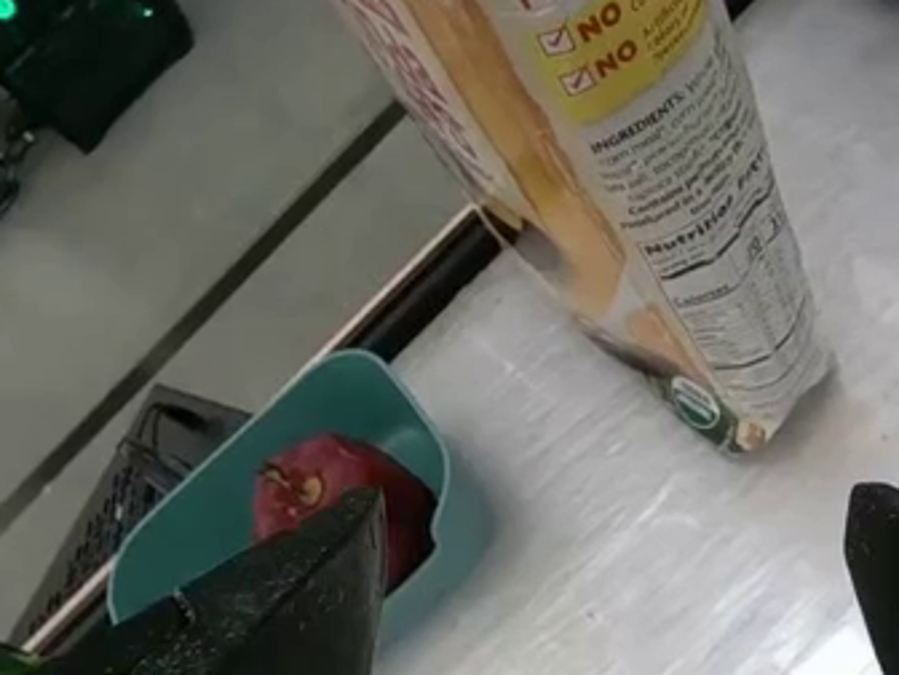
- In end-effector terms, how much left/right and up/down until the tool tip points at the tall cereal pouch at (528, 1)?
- 13 millimeters to the left, then 66 millimeters up
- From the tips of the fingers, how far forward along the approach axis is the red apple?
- 196 millimeters
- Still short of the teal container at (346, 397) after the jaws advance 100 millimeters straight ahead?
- yep
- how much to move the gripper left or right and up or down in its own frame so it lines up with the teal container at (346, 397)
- 97 millimeters to the left, then 85 millimeters down
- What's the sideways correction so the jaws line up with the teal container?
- 97 millimeters to the left
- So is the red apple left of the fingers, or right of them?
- left
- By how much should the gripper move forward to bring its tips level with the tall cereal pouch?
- 72 millimeters
